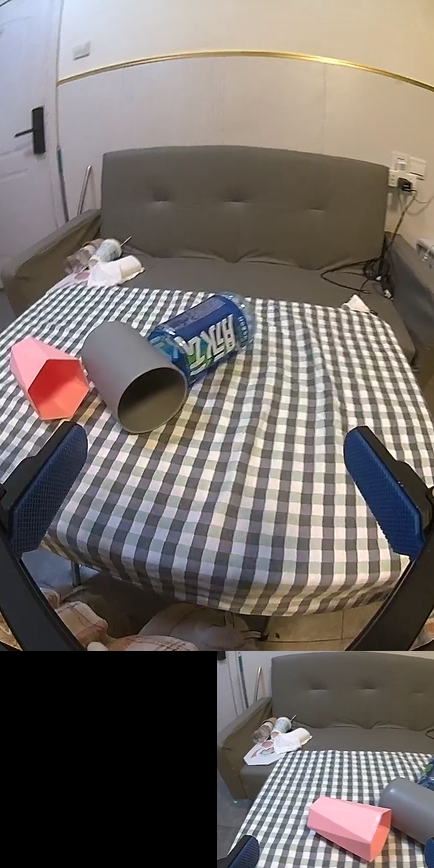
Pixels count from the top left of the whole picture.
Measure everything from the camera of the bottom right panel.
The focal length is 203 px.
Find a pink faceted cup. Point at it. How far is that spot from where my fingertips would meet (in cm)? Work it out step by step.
Where the fingertips would meet: pixel (340, 833), depth ≈ 13.1 cm
Pink faceted cup: pixel (351, 826), depth ≈ 22.3 cm
Ahead = object depth − fingertip depth = 22.3 − 13.1 = 9.2 cm
Right of the fingertips ≈ 1.1 cm
Down from the fingertips ≈ 1.7 cm
Straight-line distance = √(ahead² + right² + down²) = √(9.2² + 1.1² + 1.7²) = 9.4 cm
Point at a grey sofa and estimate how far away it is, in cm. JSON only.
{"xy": [365, 703], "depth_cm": 108.9}
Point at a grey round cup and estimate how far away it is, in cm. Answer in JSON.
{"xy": [418, 813], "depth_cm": 23.5}
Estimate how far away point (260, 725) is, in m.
1.047
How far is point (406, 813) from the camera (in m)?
0.245
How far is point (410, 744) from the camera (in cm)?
96.2
